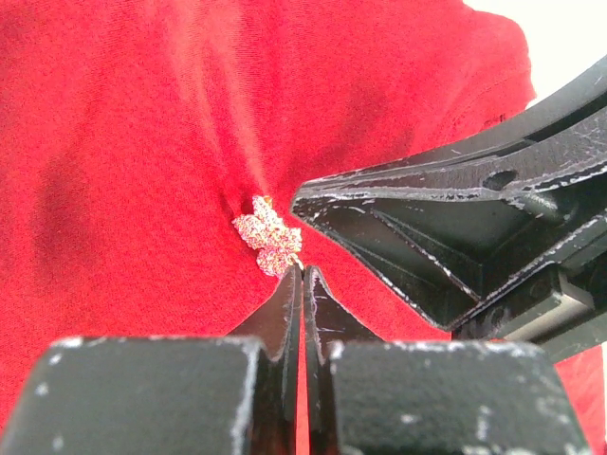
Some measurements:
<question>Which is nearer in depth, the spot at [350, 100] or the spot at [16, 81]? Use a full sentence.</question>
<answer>Between the spot at [350, 100] and the spot at [16, 81], the one closer to the camera is the spot at [16, 81].</answer>
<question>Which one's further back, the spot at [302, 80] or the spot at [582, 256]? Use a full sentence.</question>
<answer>From the camera's viewpoint, the farther of the spot at [302, 80] and the spot at [582, 256] is the spot at [302, 80].</answer>
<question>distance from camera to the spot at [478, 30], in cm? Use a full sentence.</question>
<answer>Along the camera's viewing axis, the spot at [478, 30] is 20.3 centimetres out.</answer>
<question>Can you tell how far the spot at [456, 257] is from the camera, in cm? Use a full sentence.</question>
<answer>The scene depth at the spot at [456, 257] is 13.5 centimetres.</answer>
